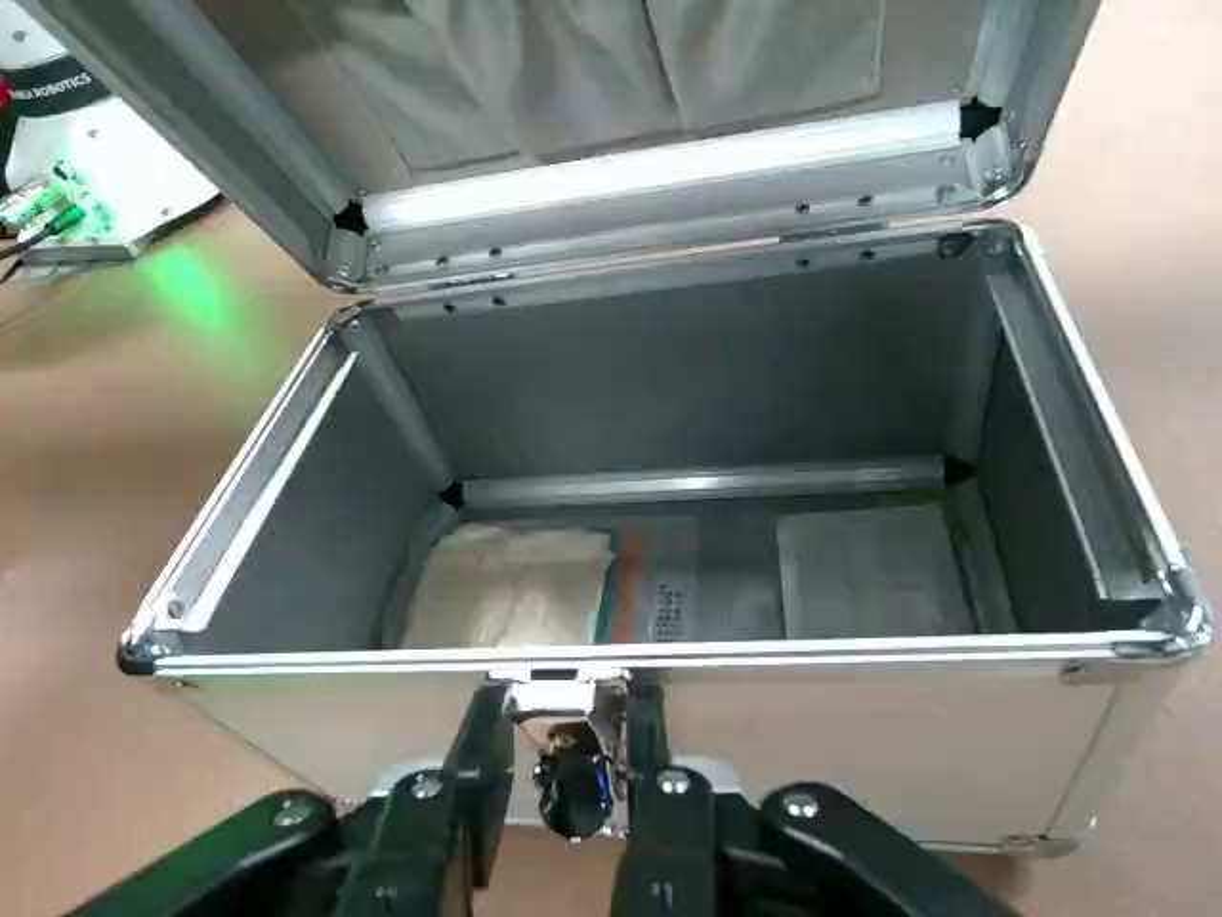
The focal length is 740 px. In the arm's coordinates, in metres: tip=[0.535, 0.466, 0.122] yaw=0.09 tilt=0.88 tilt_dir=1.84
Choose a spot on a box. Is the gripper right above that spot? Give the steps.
Box: at (573, 583)
Where the gripper would land: (573, 720)
Offset right in the picture ≈ -0.032 m
Offset up in the picture ≈ 0.107 m
Picture right, in the arm's axes = (cos(yaw), sin(yaw)) = (cos(0.09), sin(0.09)) = (0.996, 0.090)
Picture up, in the arm's axes = (-sin(yaw), cos(yaw)) = (-0.090, 0.996)
Move = offset right * picture right + offset up * picture up = -0.032 * (0.996, 0.090) + 0.107 * (-0.090, 0.996) = (-0.042, 0.104) m
Target = tip + move = (0.535, 0.466) + (-0.042, 0.104) = (0.493, 0.570) m
Distance to move = sqrt((-0.042)^2 + 0.104^2) = 0.112 m
Lined up (within 0.02 m)? 0.112 >= 0.02, so no
